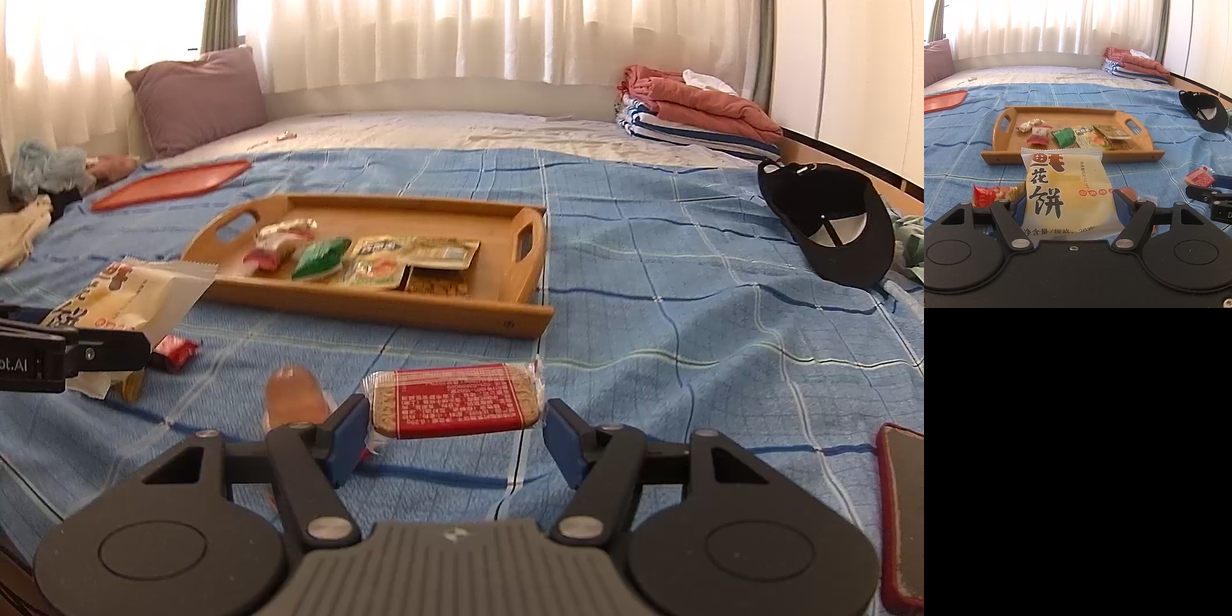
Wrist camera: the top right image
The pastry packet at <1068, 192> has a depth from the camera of 0.142 m.
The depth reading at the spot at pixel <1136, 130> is 0.461 m.
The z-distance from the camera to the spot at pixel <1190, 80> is 1.176 m.
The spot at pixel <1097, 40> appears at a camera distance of 1.463 m.
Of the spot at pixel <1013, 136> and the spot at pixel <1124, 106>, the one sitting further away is the spot at pixel <1124, 106>.
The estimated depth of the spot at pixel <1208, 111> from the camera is 0.687 m.
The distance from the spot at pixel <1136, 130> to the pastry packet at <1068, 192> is 0.373 m.
